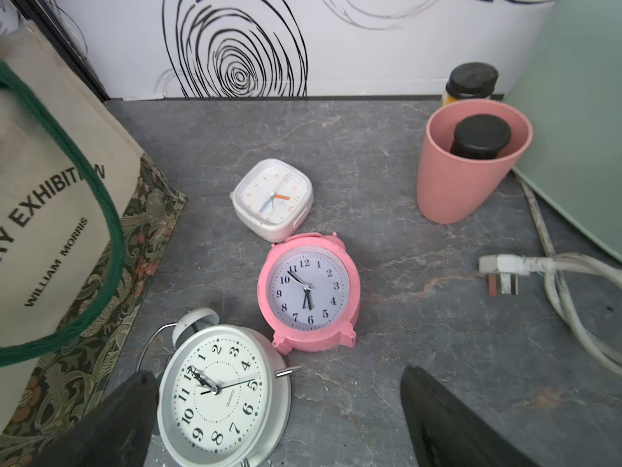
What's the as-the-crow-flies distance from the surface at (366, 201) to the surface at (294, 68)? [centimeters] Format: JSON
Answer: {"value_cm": 30.8}
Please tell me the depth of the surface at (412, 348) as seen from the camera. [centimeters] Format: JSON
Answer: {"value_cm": 26.4}
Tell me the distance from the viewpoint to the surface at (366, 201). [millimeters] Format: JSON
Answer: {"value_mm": 356}
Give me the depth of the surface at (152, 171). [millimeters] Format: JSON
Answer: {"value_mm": 342}
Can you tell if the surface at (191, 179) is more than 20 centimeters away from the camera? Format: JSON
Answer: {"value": true}
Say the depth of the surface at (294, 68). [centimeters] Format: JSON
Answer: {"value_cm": 49.6}
